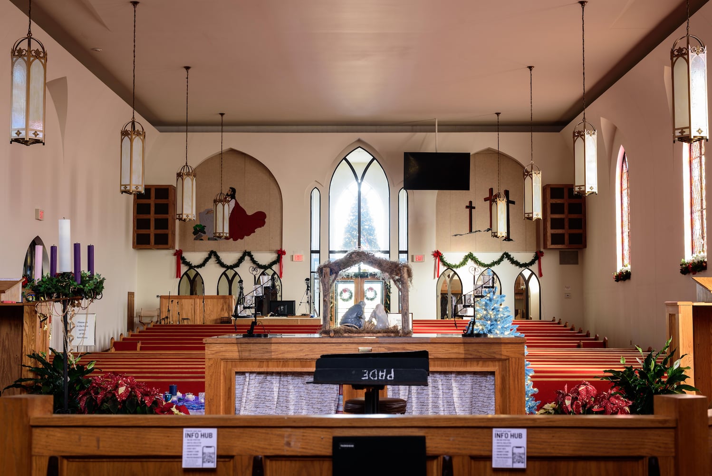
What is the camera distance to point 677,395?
227 cm

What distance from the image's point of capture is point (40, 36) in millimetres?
9703

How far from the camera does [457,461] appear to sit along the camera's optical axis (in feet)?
7.20

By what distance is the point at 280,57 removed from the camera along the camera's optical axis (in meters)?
11.4

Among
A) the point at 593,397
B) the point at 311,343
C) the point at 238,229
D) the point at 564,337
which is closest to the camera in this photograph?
the point at 593,397

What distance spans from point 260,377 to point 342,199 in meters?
11.8

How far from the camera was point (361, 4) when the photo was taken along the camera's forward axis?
9133 mm

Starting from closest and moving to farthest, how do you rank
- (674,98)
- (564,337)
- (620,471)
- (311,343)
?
1. (620,471)
2. (311,343)
3. (674,98)
4. (564,337)

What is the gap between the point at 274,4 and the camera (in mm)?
9195

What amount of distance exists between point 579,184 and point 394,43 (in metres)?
3.62

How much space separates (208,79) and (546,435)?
37.8 feet

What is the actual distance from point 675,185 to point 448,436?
31.3 feet

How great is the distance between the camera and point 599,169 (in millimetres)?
14242

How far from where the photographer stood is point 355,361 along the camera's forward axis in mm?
2473

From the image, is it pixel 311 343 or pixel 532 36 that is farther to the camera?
pixel 532 36

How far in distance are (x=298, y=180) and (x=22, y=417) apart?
14.0m

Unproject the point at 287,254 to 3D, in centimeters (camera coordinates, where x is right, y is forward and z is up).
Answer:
(-161, 1595, -39)

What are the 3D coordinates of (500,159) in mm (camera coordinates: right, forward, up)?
(3491, 16375, 1904)

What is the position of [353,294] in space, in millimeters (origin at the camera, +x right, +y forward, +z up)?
(-52, 16312, -1358)

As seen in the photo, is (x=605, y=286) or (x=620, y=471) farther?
(x=605, y=286)

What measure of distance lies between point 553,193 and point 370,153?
14.4 ft

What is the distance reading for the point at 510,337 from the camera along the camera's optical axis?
4859 millimetres
